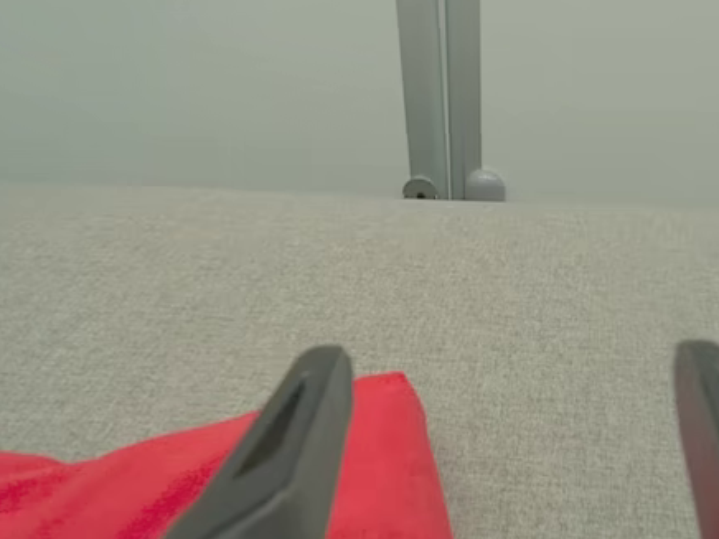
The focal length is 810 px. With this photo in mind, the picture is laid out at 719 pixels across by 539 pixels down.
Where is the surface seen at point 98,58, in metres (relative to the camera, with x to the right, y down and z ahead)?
(-0.225, -0.183, 0.753)

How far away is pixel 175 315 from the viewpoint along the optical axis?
0.36m

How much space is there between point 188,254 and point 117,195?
103 millimetres

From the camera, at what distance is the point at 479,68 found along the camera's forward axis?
2.243 ft

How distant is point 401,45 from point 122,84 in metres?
0.26

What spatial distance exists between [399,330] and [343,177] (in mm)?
453

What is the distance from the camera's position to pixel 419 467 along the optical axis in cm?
25.1

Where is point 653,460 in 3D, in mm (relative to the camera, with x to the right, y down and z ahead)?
(98, 64, 259)

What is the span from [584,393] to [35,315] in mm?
236

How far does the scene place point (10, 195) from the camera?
49.2 centimetres

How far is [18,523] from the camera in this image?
0.25 meters

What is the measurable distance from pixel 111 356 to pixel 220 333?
0.04 meters

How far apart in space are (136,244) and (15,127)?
1.483ft

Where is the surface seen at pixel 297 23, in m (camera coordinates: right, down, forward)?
(-0.050, -0.204, 0.698)

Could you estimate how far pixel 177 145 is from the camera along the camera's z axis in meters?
0.79

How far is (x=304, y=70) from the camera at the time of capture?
72.0 centimetres

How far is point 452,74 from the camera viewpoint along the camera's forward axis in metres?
0.69

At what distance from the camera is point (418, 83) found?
703 mm
